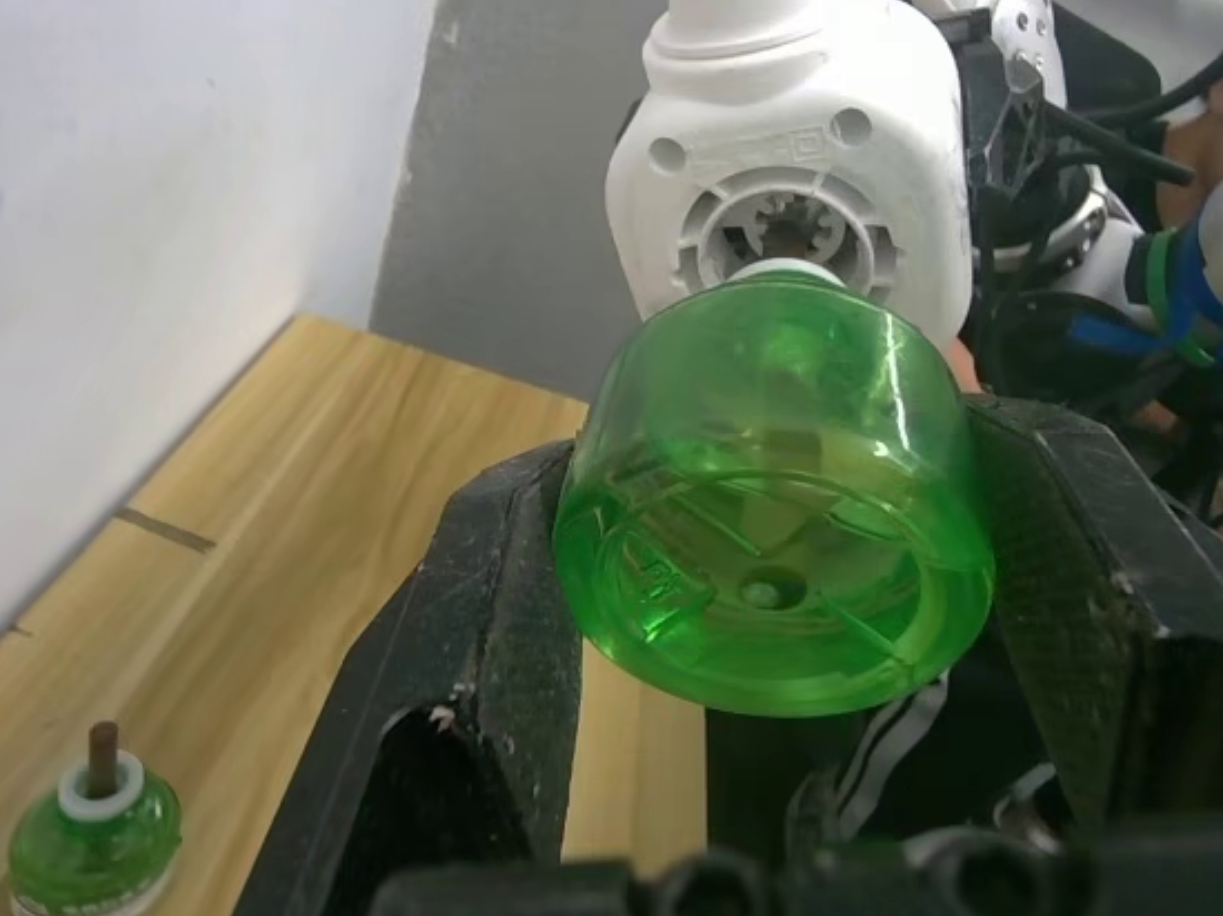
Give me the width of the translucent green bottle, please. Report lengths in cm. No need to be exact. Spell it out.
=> Four centimetres.
